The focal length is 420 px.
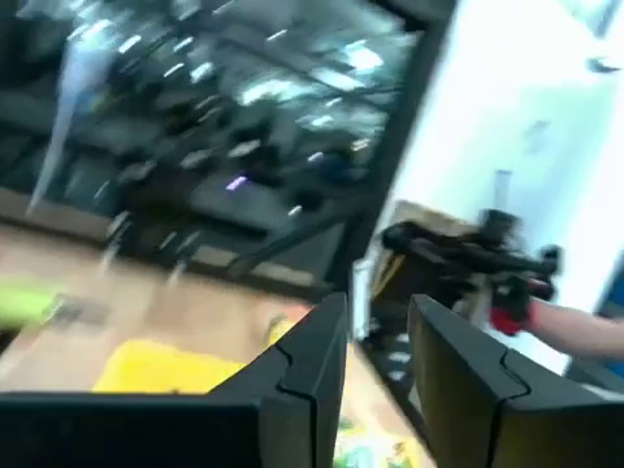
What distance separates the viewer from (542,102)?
1365mm

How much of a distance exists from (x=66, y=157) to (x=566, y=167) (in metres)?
1.512

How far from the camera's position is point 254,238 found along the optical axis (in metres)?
0.805

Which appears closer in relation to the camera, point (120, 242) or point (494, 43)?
point (120, 242)

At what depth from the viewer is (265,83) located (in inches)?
30.41

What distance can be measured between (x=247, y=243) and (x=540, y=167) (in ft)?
3.748

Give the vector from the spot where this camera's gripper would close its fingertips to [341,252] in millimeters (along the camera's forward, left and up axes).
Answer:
(731, -43, -17)

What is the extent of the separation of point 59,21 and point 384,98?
58.0cm

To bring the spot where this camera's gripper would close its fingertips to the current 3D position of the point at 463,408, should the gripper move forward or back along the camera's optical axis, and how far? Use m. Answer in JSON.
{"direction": "back", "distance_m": 0.040}

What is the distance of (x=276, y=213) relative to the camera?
0.814 meters

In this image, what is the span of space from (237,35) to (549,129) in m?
1.147

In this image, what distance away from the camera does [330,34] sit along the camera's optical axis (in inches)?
30.01

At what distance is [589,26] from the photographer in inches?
53.09

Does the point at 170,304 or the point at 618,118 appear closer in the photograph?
the point at 170,304

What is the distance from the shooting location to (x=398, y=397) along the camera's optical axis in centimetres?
58.6

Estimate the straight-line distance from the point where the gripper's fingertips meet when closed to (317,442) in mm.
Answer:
52

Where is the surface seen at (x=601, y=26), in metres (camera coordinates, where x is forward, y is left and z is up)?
(1.367, -0.983, 0.706)

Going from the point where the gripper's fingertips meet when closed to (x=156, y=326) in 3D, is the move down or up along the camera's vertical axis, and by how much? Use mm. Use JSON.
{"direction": "down", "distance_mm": 100}

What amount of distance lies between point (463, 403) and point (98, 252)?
752mm

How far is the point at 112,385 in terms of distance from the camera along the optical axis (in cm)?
34.0

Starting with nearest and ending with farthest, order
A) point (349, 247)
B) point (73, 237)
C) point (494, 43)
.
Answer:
point (73, 237), point (349, 247), point (494, 43)

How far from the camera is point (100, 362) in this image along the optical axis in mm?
445

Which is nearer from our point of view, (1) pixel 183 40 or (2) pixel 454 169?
(1) pixel 183 40

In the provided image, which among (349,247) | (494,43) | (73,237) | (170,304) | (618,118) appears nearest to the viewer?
(170,304)

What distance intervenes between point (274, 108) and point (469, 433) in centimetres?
76.8

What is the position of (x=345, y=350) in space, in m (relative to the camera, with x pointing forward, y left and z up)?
(0.089, -0.007, -0.025)

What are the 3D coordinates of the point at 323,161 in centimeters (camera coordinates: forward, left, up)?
(80.2, -2.2, 13.7)
